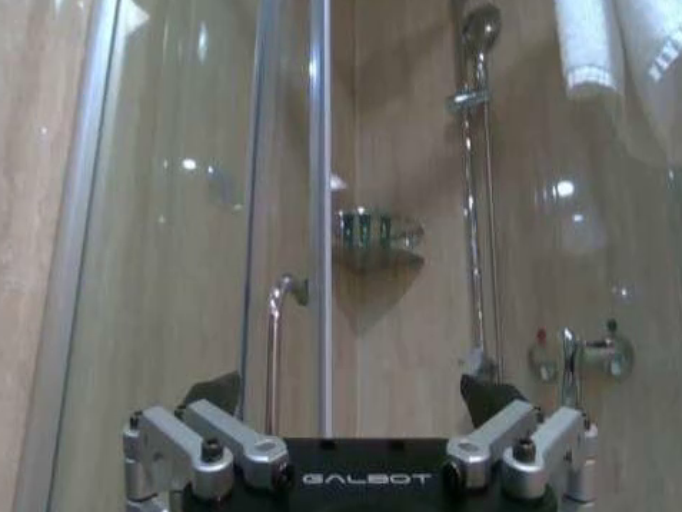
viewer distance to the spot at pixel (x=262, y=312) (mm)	457
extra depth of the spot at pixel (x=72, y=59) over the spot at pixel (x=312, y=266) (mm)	268
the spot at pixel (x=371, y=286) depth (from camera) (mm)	1295
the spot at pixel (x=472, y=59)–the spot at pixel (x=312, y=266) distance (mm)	941
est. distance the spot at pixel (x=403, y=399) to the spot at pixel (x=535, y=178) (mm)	512
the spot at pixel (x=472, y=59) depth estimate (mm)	1227
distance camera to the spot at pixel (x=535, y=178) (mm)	1095
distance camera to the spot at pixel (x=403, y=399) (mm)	1190
